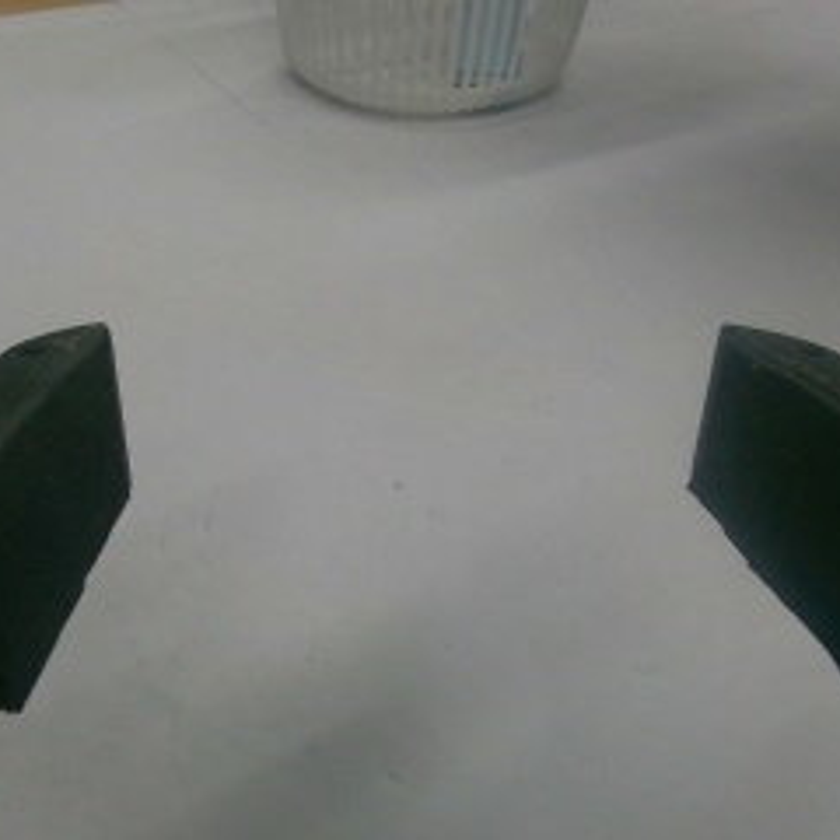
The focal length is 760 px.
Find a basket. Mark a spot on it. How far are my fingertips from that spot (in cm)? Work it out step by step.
Where the fingertips would meet: at (408, 387), depth ≈ 10.8 cm
Basket: at (428, 54), depth ≈ 28.0 cm
Ahead = object depth − fingertip depth = 28.0 − 10.8 = 17.2 cm
Right of the fingertips ≈ 1.5 cm
Down from the fingertips ≈ -13.1 cm
Total distance = √(ahead² + right² + down²) = √(17.2² + 1.5² + (-13.1)²) = 21.7 cm
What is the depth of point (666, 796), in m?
0.128
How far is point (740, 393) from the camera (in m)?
0.094
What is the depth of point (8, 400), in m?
0.081
